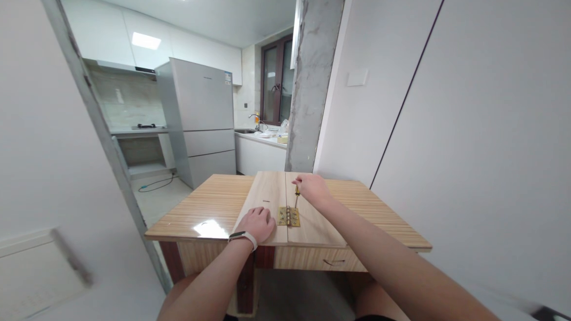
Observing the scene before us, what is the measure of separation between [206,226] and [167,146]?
2.025 metres

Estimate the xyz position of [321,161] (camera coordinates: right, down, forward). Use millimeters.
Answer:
(256, 5, 1094)

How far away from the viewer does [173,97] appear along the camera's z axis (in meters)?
1.294

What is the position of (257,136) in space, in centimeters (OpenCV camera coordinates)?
(-31.2, -35.4, 166.8)

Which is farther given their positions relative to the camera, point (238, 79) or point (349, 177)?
point (238, 79)

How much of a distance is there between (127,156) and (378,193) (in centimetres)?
381.2

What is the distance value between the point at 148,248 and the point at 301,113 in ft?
3.617

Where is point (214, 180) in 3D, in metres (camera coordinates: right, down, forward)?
(-0.402, 0.148, 0.877)

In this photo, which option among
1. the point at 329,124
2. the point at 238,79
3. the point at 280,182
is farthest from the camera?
the point at 238,79

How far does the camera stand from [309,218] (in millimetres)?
560

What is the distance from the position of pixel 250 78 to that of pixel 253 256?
2645mm

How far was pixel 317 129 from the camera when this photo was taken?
957 millimetres

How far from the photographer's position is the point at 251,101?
2377 millimetres

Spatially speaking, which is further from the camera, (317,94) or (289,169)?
(289,169)

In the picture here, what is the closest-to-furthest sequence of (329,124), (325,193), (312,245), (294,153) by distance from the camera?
(325,193) → (312,245) → (329,124) → (294,153)

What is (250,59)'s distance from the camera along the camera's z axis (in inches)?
78.98

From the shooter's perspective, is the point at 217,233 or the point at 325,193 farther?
the point at 217,233

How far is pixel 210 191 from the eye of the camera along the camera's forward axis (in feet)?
2.450

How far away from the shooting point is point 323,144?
1028 millimetres

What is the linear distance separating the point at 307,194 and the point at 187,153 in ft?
5.338

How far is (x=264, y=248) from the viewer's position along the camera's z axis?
513 millimetres

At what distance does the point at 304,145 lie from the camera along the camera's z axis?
1.056m

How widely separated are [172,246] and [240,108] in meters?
2.580
